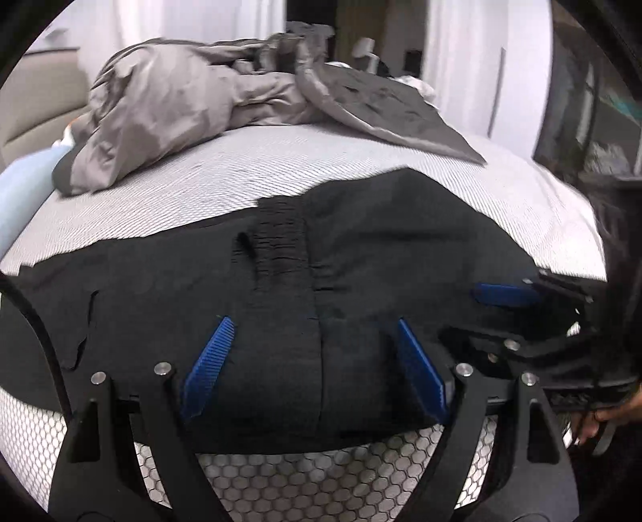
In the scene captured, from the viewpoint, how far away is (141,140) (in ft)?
1.327

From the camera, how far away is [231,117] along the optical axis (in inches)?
27.38

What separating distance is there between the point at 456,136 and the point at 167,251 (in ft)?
2.868

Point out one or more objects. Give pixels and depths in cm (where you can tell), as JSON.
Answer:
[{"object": "gathered elastic waistband", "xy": [280, 244]}, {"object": "crumpled grey duvet", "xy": [181, 105], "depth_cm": 44.7}, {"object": "dark honeycomb mesh cover", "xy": [280, 168]}, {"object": "black fabric pants", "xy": [361, 249]}]

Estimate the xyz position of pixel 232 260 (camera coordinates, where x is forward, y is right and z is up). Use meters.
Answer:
(0.230, -0.077, -0.005)

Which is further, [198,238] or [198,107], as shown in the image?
[198,107]

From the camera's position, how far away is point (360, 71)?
89.7 cm

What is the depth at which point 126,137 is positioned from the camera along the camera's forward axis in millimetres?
370

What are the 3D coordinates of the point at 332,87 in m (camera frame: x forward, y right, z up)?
(0.645, 0.058, 0.519)

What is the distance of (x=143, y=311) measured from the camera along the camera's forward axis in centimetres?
17.9

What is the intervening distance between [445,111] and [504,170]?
189.0 cm

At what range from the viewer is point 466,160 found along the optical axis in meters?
0.598

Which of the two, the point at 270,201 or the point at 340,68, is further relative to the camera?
the point at 340,68

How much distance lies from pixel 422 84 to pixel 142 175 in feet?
5.261

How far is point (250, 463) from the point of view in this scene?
0.393 feet

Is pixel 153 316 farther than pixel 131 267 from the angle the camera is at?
No

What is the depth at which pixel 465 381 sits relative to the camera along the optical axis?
65 mm

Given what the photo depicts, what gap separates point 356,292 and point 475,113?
102.27 inches
